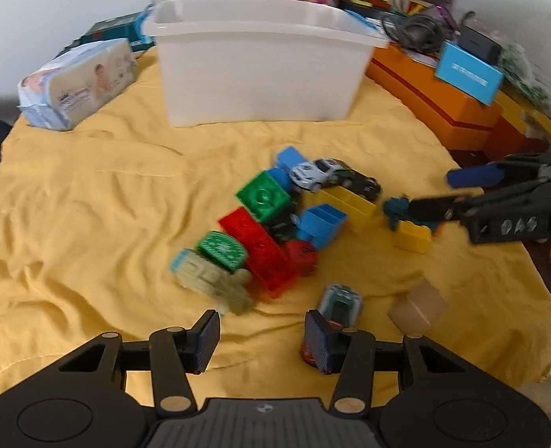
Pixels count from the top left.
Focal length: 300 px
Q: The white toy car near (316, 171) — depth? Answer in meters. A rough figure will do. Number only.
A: 0.26
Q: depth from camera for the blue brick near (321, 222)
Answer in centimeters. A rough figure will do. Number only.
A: 22
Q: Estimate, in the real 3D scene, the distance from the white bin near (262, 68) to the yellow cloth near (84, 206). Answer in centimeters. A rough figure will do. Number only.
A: 24
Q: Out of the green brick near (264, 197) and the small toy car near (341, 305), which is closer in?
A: small toy car
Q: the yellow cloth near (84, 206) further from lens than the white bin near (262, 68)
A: No.
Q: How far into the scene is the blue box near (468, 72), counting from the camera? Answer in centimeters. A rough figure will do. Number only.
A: 33
